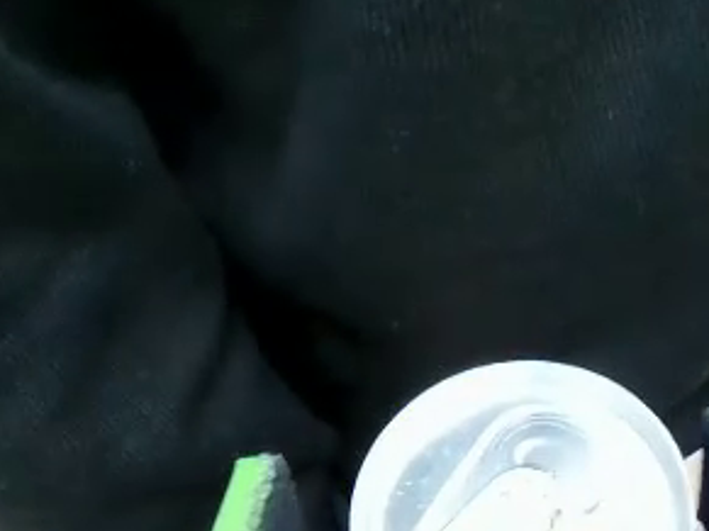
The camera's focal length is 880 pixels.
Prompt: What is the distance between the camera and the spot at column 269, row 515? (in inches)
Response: 5 inches.

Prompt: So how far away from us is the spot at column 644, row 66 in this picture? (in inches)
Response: 6 inches.

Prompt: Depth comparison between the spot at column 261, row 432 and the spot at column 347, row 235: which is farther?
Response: The spot at column 261, row 432.

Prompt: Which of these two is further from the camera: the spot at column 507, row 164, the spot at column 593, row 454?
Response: The spot at column 507, row 164.

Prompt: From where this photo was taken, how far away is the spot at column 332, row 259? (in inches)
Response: 7 inches.

